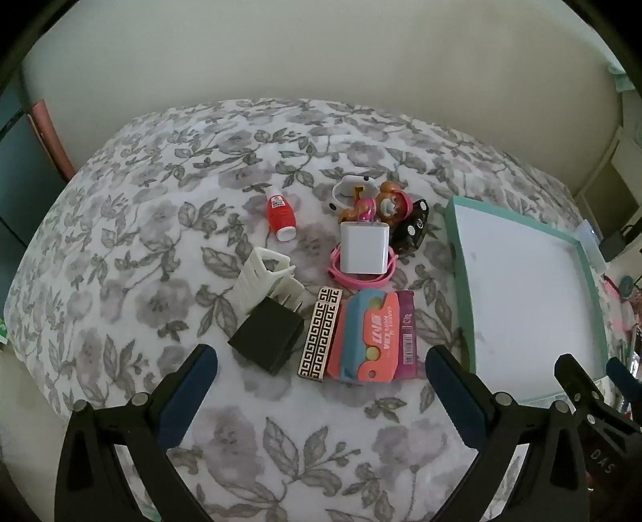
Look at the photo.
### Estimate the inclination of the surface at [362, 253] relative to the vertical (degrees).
44

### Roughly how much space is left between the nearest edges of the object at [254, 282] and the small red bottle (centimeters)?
3.8

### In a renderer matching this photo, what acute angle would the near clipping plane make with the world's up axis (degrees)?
59

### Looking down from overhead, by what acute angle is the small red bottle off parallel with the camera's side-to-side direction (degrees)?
69

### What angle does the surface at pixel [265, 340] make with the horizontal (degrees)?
3

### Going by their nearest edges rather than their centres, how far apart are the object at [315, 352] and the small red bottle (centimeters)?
6.6

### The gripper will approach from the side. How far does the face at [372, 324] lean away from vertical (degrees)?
87

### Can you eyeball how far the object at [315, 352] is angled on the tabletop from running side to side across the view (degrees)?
77

